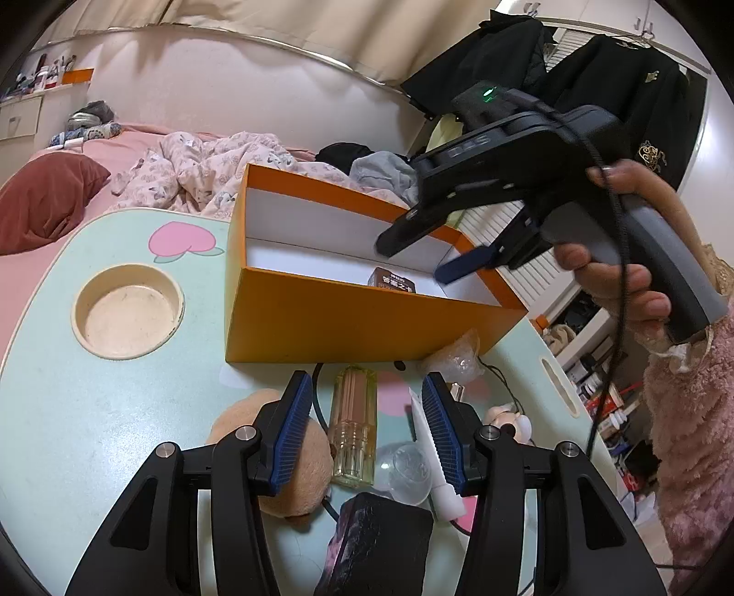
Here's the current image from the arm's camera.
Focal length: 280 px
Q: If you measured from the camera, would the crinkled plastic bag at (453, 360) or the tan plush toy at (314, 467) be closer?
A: The tan plush toy
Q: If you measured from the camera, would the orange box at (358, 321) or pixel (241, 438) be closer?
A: Pixel (241, 438)
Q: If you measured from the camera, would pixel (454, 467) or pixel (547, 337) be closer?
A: Pixel (454, 467)
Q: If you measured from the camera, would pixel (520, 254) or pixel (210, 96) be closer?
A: Pixel (520, 254)
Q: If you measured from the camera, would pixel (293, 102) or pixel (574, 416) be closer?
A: Pixel (574, 416)
